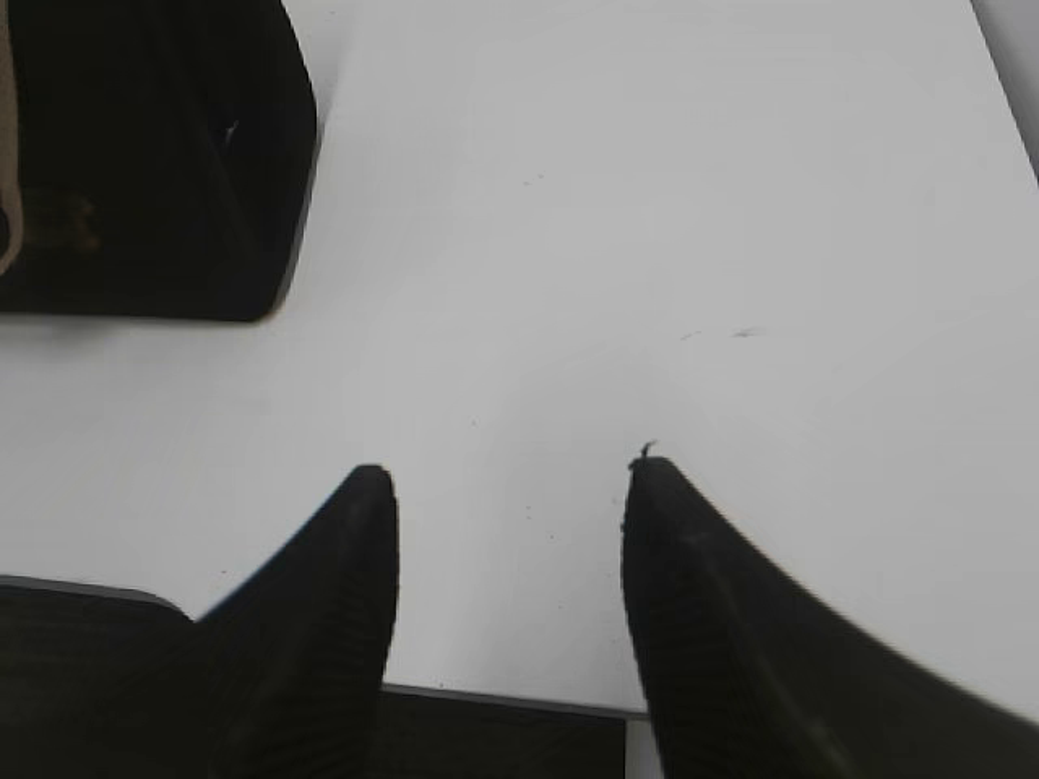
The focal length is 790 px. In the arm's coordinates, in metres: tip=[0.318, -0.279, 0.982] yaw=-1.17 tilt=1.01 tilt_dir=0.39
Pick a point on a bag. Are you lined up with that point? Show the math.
Bag: at (156, 163)
Where the gripper would land if it went straight down: (498, 743)
Error right in the image ≈ -0.140 m
Error up in the image ≈ 0.203 m
Image right, in the arm's axes = (cos(yaw), sin(yaw)) = (cos(-1.17), sin(-1.17)) = (0.390, -0.921)
Image up, in the arm's axes = (-sin(yaw), cos(yaw)) = (0.921, 0.390)
Move = error right × image right + error up × image up = -0.140 × (0.390, -0.921) + 0.203 × (0.921, 0.390) = (0.132, 0.208) m
New position = tip + move = (0.318, -0.279) + (0.132, 0.208) = (0.450, -0.071) m
Distance to move = √(0.132² + 0.208²) = 0.246 m
Lined up (within 0.02 m)? 0.246 ≥ 0.02, so no
